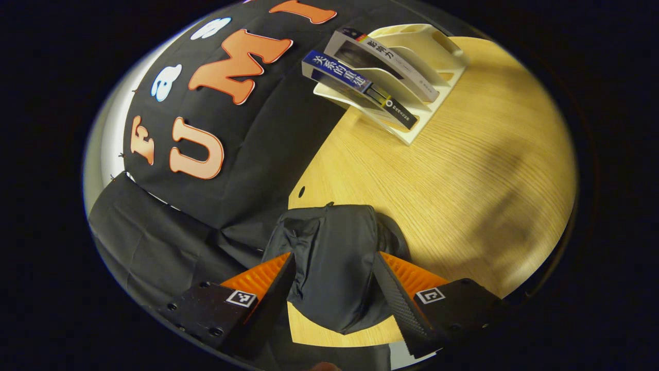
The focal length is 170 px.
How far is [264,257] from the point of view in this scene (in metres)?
0.46

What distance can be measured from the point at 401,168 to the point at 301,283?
0.36m

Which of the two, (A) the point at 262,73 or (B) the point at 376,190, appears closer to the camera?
(B) the point at 376,190

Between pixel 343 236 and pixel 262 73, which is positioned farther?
pixel 262 73

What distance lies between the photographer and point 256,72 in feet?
1.43

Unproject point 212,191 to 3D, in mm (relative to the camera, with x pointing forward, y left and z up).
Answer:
(777, 664, -15)

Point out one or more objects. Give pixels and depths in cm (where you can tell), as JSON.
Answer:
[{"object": "blue-spined book", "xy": [350, 82], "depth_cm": 24.1}, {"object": "white-spined book", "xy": [383, 59]}, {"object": "wooden table", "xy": [463, 170], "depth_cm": 17.3}, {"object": "black schoolbag", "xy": [334, 257], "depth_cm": 27.1}, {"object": "cream bookshelf", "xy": [426, 70]}]

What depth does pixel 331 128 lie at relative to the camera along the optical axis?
0.72 m

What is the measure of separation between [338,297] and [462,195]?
0.25m

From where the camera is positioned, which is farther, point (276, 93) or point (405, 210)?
point (276, 93)

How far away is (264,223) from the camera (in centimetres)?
104.9

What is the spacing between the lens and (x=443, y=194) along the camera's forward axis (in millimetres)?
193

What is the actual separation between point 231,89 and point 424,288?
0.79 m

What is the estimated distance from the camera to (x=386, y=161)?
33.0 cm

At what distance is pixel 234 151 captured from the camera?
0.66 meters

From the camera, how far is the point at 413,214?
0.741 feet

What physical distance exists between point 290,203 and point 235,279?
747mm

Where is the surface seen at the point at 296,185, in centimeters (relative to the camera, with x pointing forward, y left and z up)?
(86.4, 17.2, 2.0)
